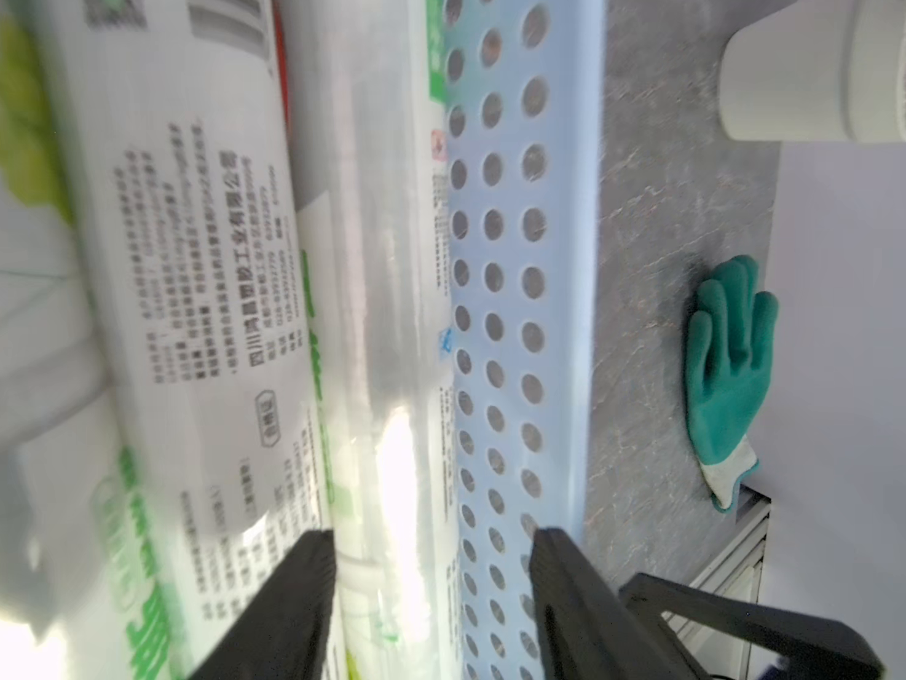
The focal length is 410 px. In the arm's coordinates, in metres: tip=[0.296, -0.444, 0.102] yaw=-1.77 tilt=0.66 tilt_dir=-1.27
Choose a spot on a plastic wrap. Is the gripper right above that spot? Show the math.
Plastic wrap: pixel (357, 3)
Where the gripper would land: (366, 487)
Gap right in the image ≈ -0.002 m
Gap up in the image ≈ 0.116 m
Image right, in the arm's axes = (cos(yaw), sin(yaw)) = (cos(-1.77), sin(-1.77)) = (-0.198, -0.980)
Image up, in the arm's axes = (-sin(yaw), cos(yaw)) = (0.980, -0.198)
Move = gap right × image right + gap up × image up = -0.002 × (-0.198, -0.980) + 0.116 × (0.980, -0.198) = (0.114, -0.021) m
New position = tip + move = (0.296, -0.444) + (0.114, -0.021) = (0.410, -0.465) m
Length of the move = √(0.114² + (-0.021)²) = 0.116 m
Lined up (within 0.02 m)? 0.116 ≥ 0.02, so no
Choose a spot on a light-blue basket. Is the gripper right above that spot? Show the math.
Light-blue basket: pixel (525, 3)
Where the gripper would land: (366, 487)
Gap right in the image ≈ 0.035 m
Gap up in the image ≈ 0.119 m
Image right, in the arm's axes = (cos(yaw), sin(yaw)) = (cos(-1.77), sin(-1.77)) = (-0.198, -0.980)
Image up, in the arm's axes = (-sin(yaw), cos(yaw)) = (0.980, -0.198)
Move = gap right × image right + gap up × image up = 0.035 × (-0.198, -0.980) + 0.119 × (0.980, -0.198) = (0.110, -0.058) m
New position = tip + move = (0.296, -0.444) + (0.110, -0.058) = (0.406, -0.502) m
Length of the move = √(0.110² + (-0.058)²) = 0.124 m
Lined up (within 0.02 m)? 0.124 ≥ 0.02, so no
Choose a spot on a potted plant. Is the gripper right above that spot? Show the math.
Potted plant: pixel (841, 69)
Where the gripper would land: (366, 487)
Gap right in the image ≈ 0.269 m
Gap up in the image ≈ 0.150 m
Image right, in the arm's axes = (cos(yaw), sin(yaw)) = (cos(-1.77), sin(-1.77)) = (-0.198, -0.980)
Image up, in the arm's axes = (-sin(yaw), cos(yaw)) = (0.980, -0.198)
Move = gap right × image right + gap up × image up = 0.269 × (-0.198, -0.980) + 0.150 × (0.980, -0.198) = (0.094, -0.293) m
New position = tip + move = (0.296, -0.444) + (0.094, -0.293) = (0.390, -0.737) m
Length of the move = √(0.094² + (-0.293)²) = 0.308 m
Lined up (within 0.02 m)? 0.308 ≥ 0.02, so no
